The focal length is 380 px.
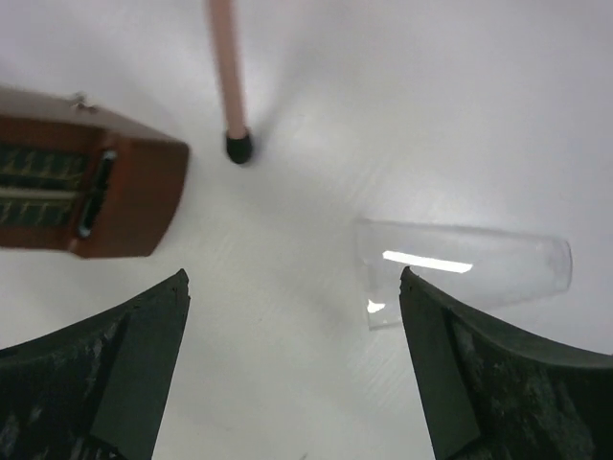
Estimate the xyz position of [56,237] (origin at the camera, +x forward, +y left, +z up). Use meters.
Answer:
(0.216, 0.147, -0.003)

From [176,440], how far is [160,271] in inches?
5.49

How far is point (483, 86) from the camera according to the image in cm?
25.5

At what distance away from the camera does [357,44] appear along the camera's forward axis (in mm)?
261

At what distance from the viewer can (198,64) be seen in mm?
273

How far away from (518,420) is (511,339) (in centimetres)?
1.9

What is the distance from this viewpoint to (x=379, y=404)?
28.2cm

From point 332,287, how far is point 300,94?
14.2 cm

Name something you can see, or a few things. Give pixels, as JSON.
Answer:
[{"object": "clear cover", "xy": [469, 268]}]

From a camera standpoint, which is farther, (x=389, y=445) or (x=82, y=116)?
(x=389, y=445)

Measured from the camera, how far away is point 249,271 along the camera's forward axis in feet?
0.929

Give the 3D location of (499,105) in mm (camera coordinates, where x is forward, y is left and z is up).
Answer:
(255, -130, 86)

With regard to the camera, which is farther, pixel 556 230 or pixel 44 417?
pixel 556 230

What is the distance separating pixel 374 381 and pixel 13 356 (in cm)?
25.1

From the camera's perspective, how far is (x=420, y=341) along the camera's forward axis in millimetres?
122

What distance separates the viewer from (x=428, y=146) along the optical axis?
0.262 meters

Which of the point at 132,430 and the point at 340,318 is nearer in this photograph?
the point at 132,430

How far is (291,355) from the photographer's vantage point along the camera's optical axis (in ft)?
0.938
